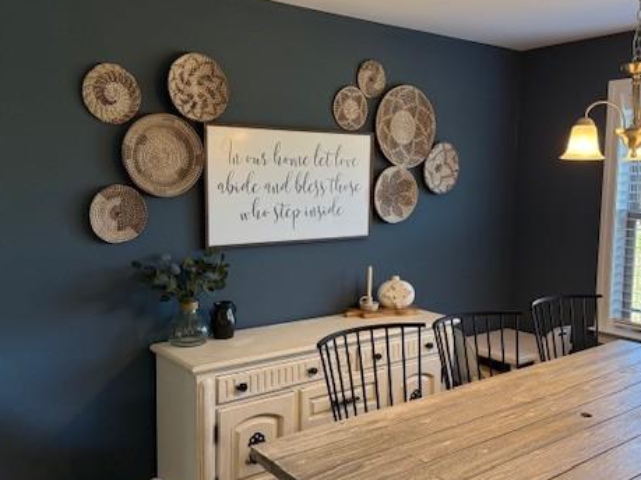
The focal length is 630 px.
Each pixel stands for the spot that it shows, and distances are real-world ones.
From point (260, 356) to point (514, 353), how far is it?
1.72m

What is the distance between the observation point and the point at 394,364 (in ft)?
10.0

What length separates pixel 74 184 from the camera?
103 inches

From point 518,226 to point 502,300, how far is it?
520 mm

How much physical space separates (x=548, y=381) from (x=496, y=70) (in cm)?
243

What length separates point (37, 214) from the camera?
2.55m

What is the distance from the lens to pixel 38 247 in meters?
2.56

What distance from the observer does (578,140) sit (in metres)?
2.15

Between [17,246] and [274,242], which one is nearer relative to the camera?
[17,246]

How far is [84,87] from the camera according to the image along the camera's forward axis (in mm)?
2586

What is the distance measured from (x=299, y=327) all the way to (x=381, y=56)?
1.55m

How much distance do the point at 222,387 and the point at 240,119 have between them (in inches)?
49.1

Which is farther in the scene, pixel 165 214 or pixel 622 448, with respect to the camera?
pixel 165 214

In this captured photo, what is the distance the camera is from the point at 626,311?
3.71 metres

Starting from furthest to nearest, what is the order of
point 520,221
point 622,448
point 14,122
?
point 520,221, point 14,122, point 622,448

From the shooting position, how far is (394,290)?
3440 millimetres

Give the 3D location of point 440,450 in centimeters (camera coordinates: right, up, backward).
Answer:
(33, -57, -170)

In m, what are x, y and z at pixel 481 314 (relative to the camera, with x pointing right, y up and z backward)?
(0.69, -0.32, -2.67)

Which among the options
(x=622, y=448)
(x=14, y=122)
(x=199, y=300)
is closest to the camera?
(x=622, y=448)

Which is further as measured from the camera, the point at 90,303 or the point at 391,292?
the point at 391,292

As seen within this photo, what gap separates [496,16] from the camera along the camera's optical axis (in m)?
3.26

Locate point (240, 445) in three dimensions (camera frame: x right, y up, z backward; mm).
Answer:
(-332, -861, -2630)

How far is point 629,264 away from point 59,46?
323cm
